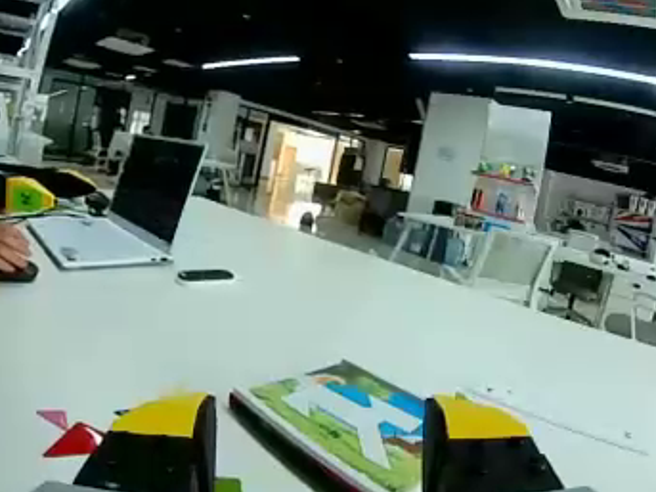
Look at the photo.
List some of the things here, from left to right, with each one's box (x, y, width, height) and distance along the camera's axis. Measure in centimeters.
silver laptop: [29, 136, 176, 134], 89.7 cm
red triangle piece: [44, 423, 55, 35], 26.5 cm
white office chair: [444, 230, 114, 80], 201.4 cm

